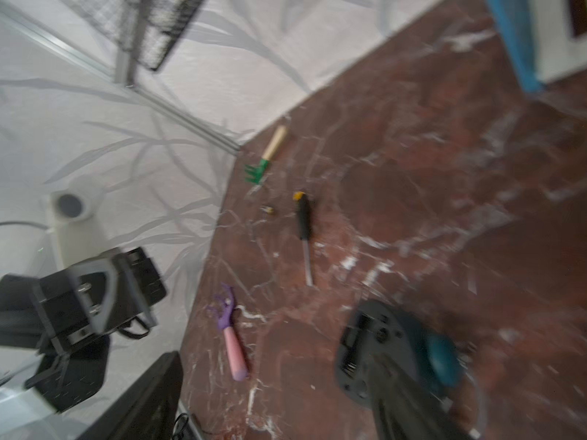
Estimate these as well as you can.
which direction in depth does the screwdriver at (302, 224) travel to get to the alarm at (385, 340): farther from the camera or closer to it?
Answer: Closer
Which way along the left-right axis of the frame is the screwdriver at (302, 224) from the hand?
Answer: Right
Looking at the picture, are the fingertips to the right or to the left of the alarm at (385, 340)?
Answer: Left
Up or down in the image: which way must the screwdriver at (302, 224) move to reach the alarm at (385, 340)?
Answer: Down
